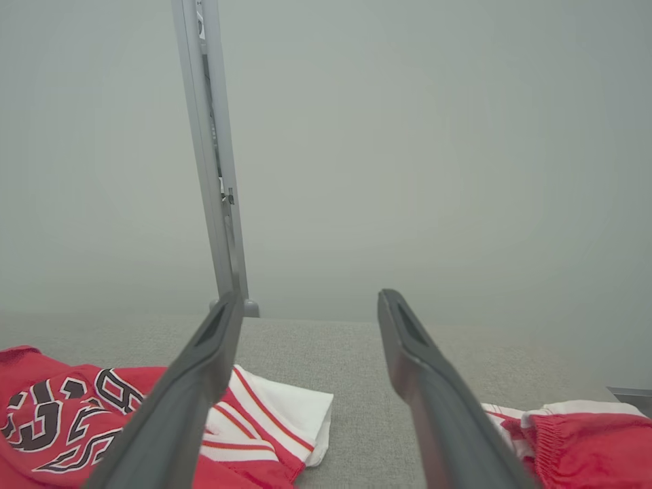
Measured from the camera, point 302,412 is 25.8 cm away.
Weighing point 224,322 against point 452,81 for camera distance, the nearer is point 224,322.
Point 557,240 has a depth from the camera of 67.0 cm.
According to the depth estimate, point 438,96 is 60.7 cm from the camera.
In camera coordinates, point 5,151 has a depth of 67.8 cm.
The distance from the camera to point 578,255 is 67.6 cm.
